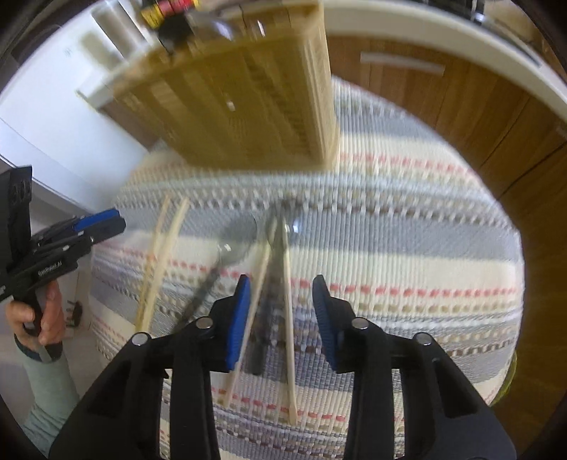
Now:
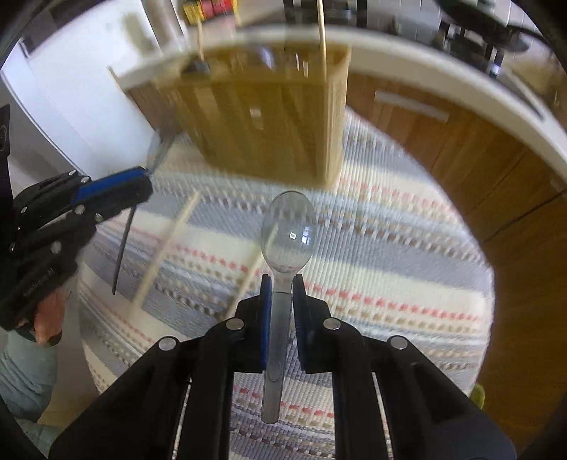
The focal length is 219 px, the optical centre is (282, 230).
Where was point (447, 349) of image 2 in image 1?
[484, 330]
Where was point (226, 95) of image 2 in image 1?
[185, 84]
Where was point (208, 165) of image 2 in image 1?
[191, 167]
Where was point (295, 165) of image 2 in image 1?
[285, 147]
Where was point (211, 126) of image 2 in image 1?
[181, 124]
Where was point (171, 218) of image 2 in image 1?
[162, 232]
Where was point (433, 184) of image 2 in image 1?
[444, 145]
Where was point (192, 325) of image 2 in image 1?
hidden
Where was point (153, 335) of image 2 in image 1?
hidden
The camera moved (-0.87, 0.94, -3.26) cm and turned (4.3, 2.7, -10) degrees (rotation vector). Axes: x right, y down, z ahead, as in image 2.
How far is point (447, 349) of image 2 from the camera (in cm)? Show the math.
Match in image 1: (484, 330)
Lens distortion: too large to triangulate
Depth by eye ≈ 15.2 cm
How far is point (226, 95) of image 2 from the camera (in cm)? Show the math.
Match in image 1: (185, 84)
Lens distortion: too large to triangulate
Depth by eye ≈ 15.6 cm
